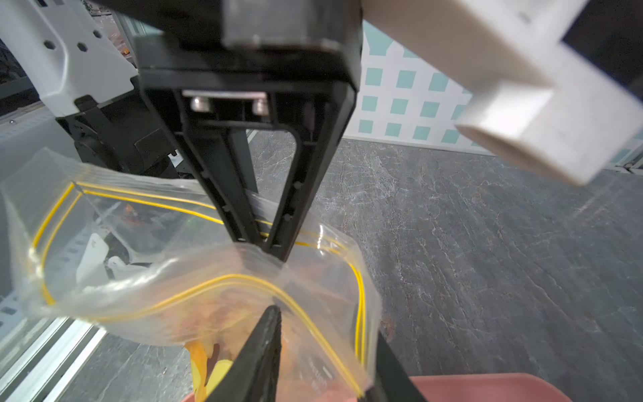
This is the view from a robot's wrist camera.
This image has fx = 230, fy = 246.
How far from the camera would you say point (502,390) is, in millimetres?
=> Point (502,390) sits about 178 millimetres away.
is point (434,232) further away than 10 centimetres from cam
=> Yep.
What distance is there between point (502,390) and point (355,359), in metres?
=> Around 0.198 metres.
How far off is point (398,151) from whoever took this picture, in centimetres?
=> About 41.4 centimetres.
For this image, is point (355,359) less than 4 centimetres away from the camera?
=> Nope.
